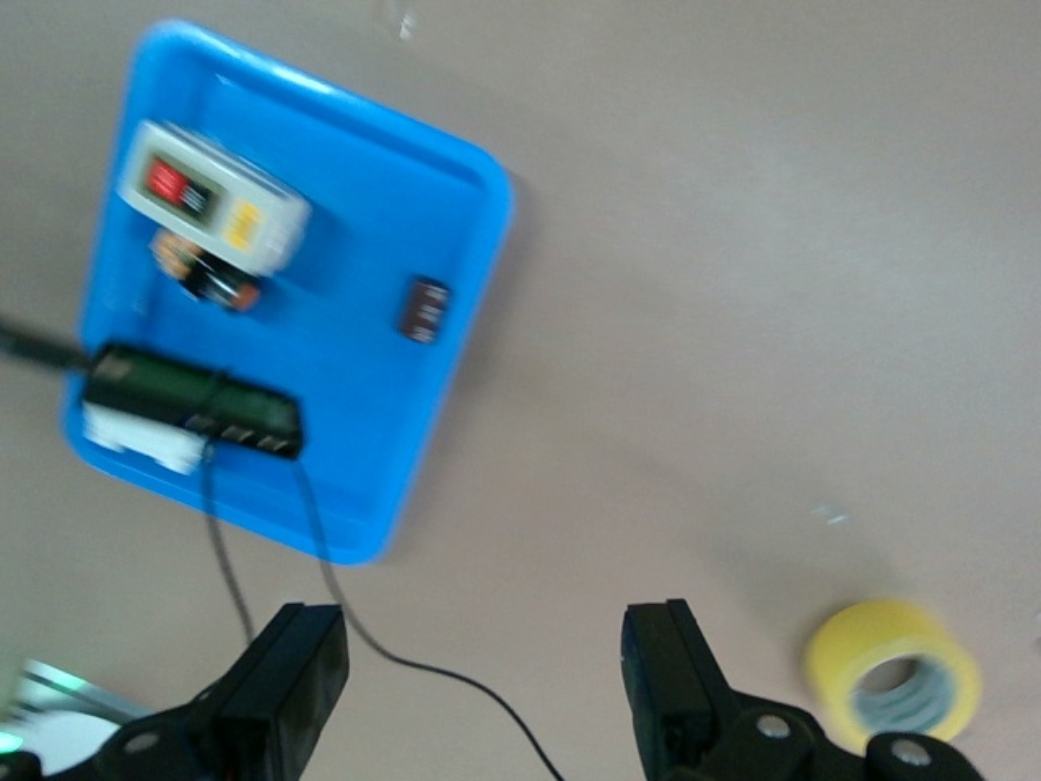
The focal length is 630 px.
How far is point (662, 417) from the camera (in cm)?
47.8
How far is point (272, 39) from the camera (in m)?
0.422
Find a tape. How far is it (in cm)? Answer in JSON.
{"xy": [934, 700], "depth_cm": 49.8}
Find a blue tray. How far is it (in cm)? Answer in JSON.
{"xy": [410, 202], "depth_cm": 44.5}
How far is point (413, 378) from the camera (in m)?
0.480
